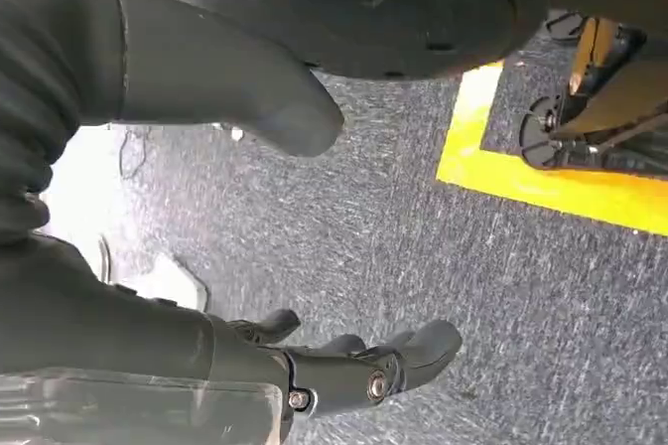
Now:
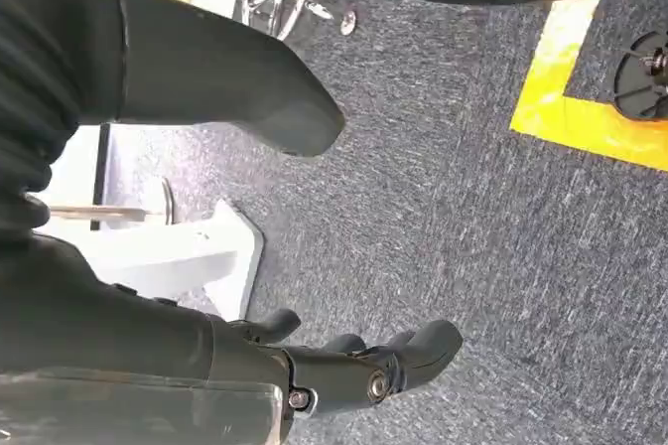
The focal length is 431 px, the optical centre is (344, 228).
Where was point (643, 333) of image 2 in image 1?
[564, 359]
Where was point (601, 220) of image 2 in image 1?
[520, 258]
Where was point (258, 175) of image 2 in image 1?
[201, 228]
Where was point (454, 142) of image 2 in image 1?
[387, 192]
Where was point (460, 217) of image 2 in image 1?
[397, 261]
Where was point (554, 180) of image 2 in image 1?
[478, 223]
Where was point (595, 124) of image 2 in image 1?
[507, 173]
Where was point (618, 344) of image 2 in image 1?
[544, 371]
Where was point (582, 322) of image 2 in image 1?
[512, 353]
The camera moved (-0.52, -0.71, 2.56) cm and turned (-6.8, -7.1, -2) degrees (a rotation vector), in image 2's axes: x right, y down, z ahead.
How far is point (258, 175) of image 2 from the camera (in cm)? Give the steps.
Same point in image 1: (201, 228)
Lens distortion: small
With the camera's turn undone = (201, 228) rotated by (6.8, 7.1, 2) degrees = (258, 173)
Shift in y = 173 - 175 = -2 px, too small to triangulate
Estimated depth ≈ 105.7 cm
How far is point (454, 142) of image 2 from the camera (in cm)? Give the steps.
Same point in image 1: (387, 192)
Lens distortion: small
With the camera's turn undone = (387, 192) rotated by (6.8, 7.1, 2) degrees = (445, 141)
Shift in x = 445 - 454 = -9 px, too small to triangulate
Estimated depth ≈ 63.3 cm
